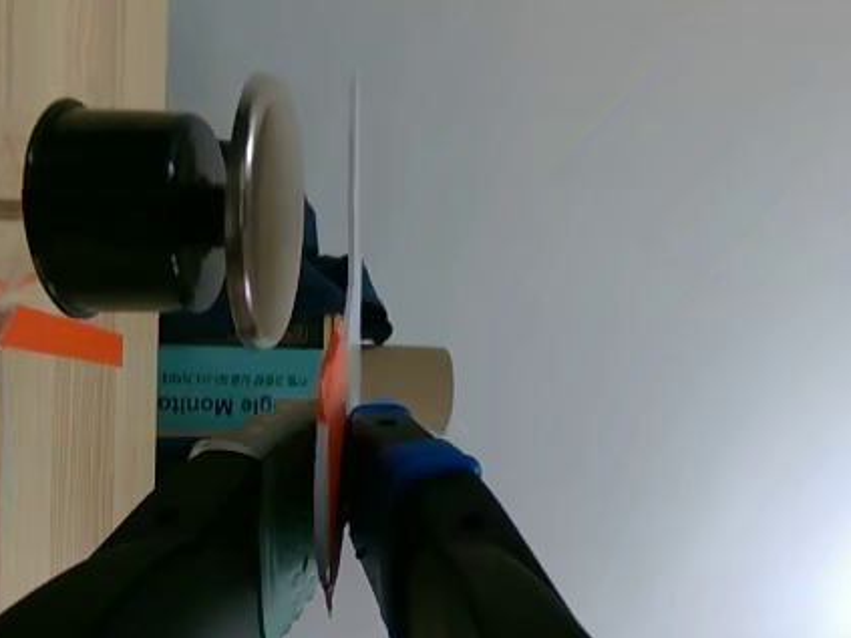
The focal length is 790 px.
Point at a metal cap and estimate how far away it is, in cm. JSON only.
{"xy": [264, 172], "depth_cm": 13.8}
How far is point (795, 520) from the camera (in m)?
1.506
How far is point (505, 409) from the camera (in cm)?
134.7
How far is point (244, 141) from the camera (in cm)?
13.1
